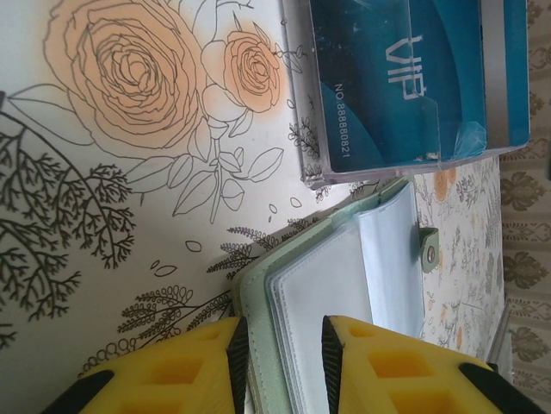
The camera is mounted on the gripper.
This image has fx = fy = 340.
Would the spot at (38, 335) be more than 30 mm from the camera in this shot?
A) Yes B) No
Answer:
A
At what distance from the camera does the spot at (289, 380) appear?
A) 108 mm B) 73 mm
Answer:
A
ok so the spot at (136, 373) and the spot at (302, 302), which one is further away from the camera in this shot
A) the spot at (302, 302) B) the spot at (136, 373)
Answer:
A
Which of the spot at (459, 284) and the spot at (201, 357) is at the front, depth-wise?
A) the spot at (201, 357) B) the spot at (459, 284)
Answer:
A
